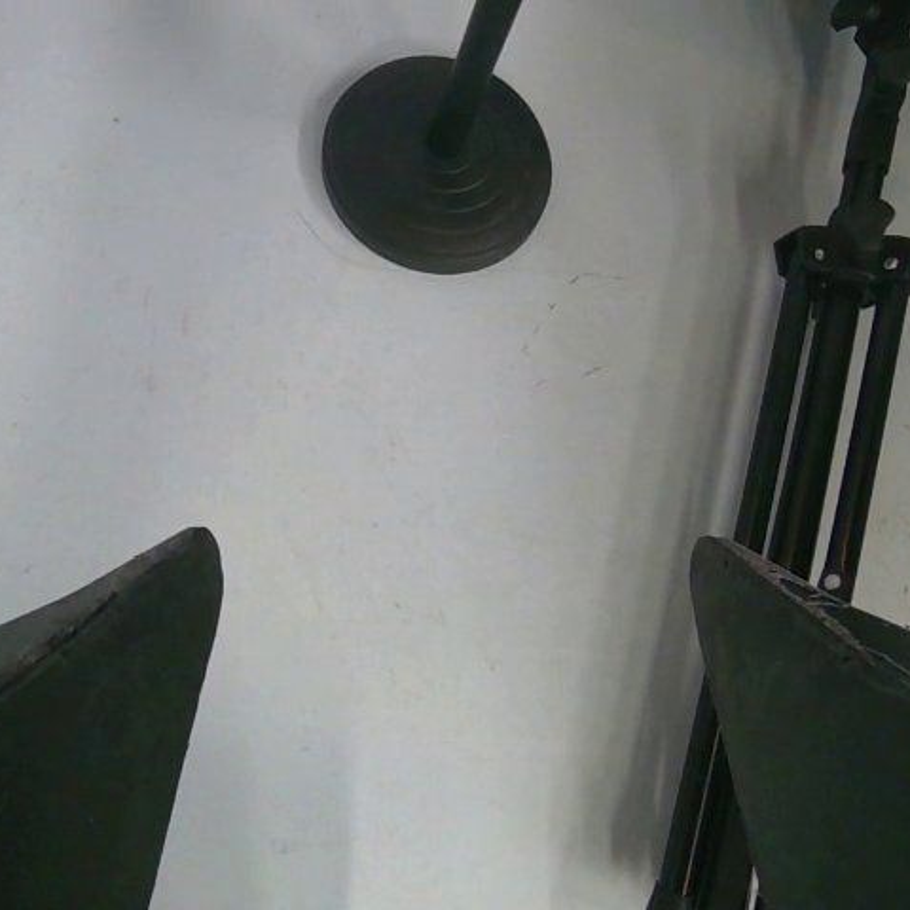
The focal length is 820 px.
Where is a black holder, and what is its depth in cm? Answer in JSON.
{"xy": [436, 160], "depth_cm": 38.3}
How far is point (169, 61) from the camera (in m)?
0.388
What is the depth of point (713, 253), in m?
0.422
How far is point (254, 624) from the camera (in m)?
0.341
